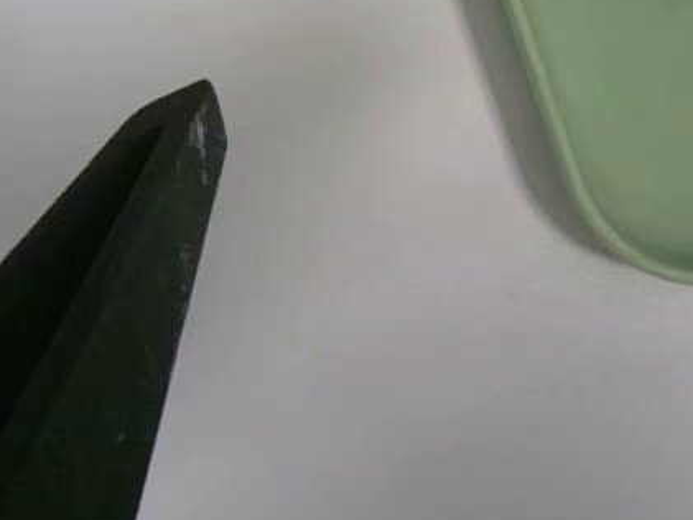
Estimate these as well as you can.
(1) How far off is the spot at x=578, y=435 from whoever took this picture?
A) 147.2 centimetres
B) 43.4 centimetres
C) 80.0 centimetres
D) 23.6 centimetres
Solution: D
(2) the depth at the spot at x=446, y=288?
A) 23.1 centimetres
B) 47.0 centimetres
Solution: A
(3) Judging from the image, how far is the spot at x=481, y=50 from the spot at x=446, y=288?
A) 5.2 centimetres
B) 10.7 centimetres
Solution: A
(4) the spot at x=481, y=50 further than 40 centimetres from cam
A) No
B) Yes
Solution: A
